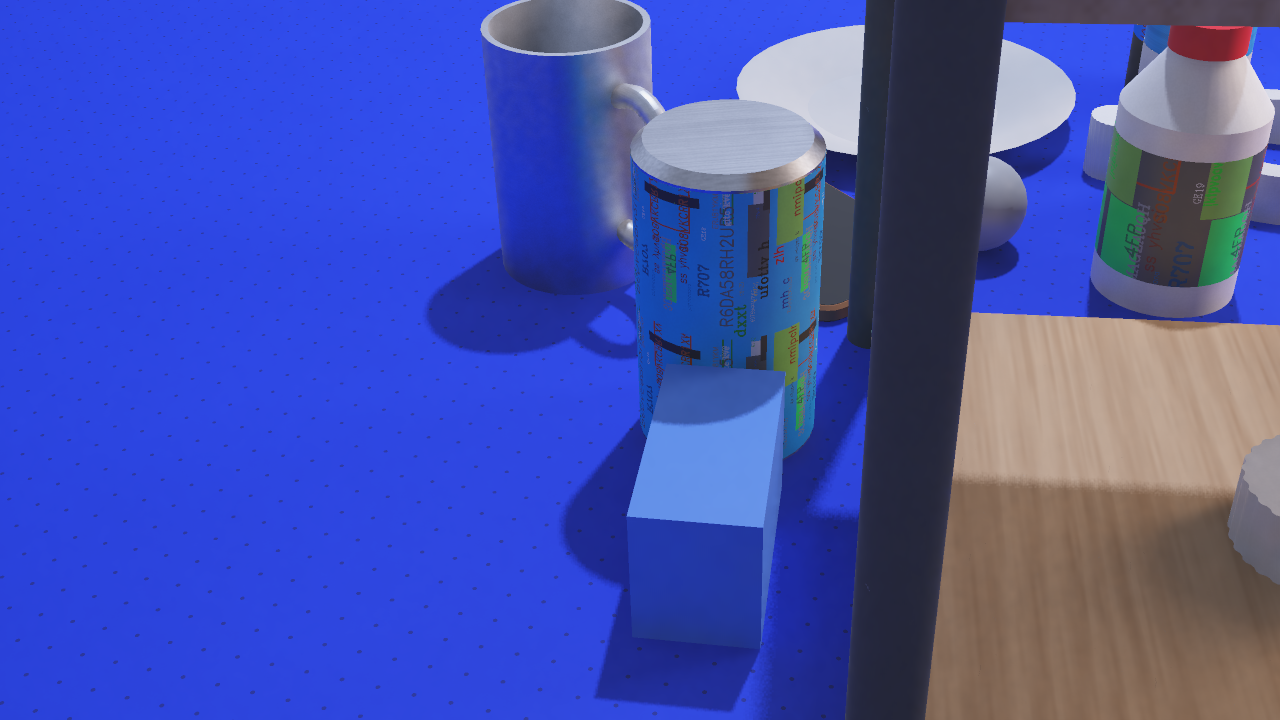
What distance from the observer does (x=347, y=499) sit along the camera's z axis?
1.732 feet

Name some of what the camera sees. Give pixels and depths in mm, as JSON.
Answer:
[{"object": "can", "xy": [729, 248], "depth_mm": 475}, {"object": "bottle", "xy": [1183, 176], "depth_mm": 575}]

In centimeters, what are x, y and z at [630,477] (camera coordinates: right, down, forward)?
(-0.3, 4.3, 53.3)

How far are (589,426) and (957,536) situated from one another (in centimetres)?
15.1

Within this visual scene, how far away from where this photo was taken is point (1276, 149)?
73.7 cm

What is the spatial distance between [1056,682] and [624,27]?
34.0 centimetres

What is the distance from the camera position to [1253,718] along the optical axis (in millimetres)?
413

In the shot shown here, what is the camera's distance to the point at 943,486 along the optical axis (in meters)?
0.312

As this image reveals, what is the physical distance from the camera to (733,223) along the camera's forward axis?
470mm

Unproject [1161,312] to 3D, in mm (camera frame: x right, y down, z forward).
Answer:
(219, -20, 610)

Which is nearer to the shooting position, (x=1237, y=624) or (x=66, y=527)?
(x=1237, y=624)

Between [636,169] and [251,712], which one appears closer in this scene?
[251,712]

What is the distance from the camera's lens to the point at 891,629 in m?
0.332

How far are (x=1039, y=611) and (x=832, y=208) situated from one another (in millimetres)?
277

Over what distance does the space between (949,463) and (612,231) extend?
13.23 inches

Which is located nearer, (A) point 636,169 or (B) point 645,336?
(A) point 636,169

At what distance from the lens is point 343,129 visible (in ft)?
2.594

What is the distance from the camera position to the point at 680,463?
45.8 cm
